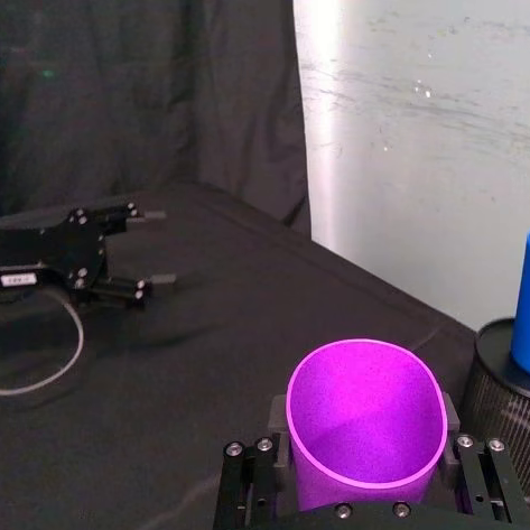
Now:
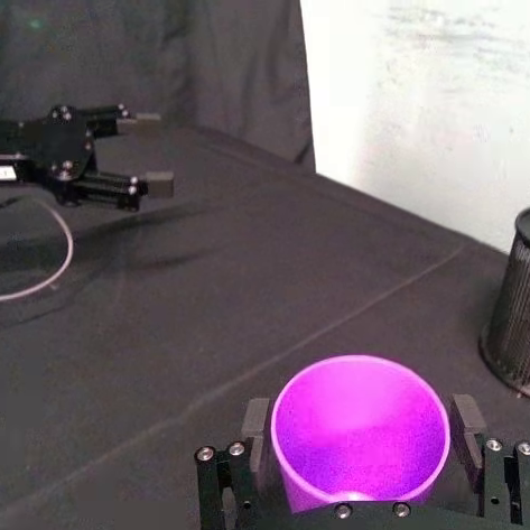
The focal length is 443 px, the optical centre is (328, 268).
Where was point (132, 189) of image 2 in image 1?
[139, 294]
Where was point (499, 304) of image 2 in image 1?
[463, 405]
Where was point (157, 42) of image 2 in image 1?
[163, 106]
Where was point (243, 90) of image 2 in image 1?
[243, 147]
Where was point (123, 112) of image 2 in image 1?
[133, 211]
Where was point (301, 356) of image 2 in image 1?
hidden
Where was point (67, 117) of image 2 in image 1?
[82, 220]
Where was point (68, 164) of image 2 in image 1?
[83, 271]
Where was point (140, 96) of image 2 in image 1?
[145, 155]
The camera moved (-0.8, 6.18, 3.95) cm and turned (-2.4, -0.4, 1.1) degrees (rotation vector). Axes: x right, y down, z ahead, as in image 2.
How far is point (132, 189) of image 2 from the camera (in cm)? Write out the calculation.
Same point in image 1: (139, 294)
Lens distortion: small
With the camera's turn undone = (139, 294) rotated by (2.4, 0.4, -1.1) degrees = (143, 279)
Shift in y = 279 − 189 = 90 px
Pixels from centre = 279 − 268 = 11 px
Depth = (focal length × move down − pixels from centre × move ahead) ÷ shift = (443 × 6.18 − 11 × 3.95) ÷ 90 = (2737.74 − 43.45) ÷ 90 = 2694.29 ÷ 90 = 29.9 cm
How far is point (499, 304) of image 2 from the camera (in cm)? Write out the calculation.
Same point in image 1: (463, 405)
Lens distortion: small
With the camera's turn undone = (463, 405) rotated by (2.4, 0.4, -1.1) degrees = (467, 383)
Shift in y = 383 − 304 = 79 px
Pixels from centre = 383 − 268 = 115 px
Depth = (focal length × move down − pixels from centre × move ahead) ÷ shift = (443 × 6.18 − 115 × 3.95) ÷ 79 = (2737.74 − 454.25) ÷ 79 = 2283.49 ÷ 79 = 28.9 cm
